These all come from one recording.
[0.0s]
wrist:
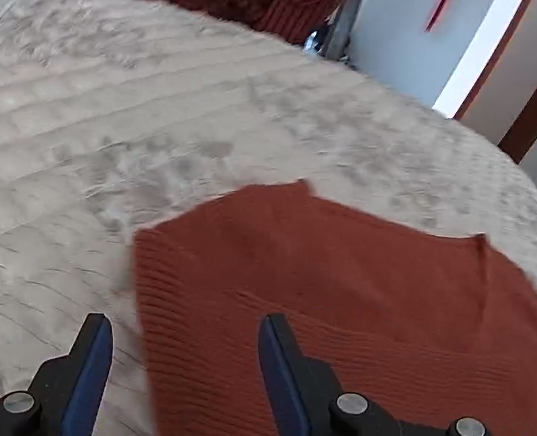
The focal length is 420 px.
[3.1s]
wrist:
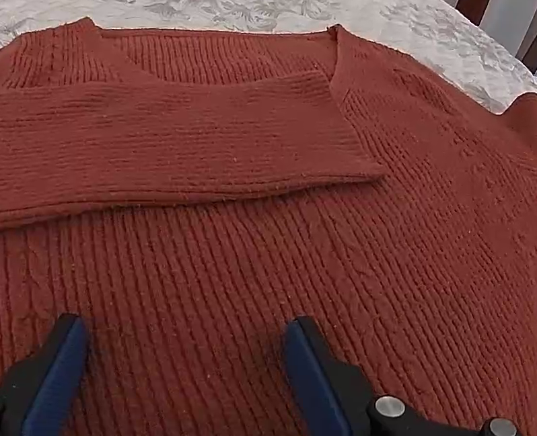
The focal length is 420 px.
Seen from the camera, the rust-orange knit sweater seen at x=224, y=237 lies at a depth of 14.0 cm.
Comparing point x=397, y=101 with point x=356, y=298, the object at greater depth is point x=397, y=101.
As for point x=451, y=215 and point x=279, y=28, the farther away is point x=279, y=28.
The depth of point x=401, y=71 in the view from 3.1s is 26.6 cm.
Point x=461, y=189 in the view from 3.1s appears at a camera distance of 19.8 cm.
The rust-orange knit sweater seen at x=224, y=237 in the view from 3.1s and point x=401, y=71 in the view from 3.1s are 19.8 cm apart.
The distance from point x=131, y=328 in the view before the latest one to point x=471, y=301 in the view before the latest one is 23.2 cm.
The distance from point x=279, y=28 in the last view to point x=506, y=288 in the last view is 23.9 cm.
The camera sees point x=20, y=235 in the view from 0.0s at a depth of 15.7 cm.
